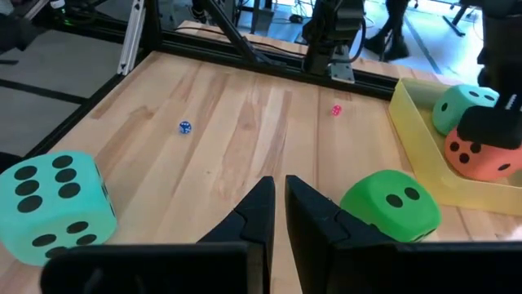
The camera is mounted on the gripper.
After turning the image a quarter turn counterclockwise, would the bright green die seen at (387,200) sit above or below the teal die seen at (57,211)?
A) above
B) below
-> A
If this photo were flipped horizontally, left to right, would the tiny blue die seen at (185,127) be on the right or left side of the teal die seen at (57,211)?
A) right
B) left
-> B
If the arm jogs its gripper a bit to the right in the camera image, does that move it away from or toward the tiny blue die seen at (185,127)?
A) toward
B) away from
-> B
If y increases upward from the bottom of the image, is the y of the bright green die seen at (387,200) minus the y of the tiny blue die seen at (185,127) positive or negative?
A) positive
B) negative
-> B
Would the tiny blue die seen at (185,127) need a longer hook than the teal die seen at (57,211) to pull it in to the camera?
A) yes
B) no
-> A
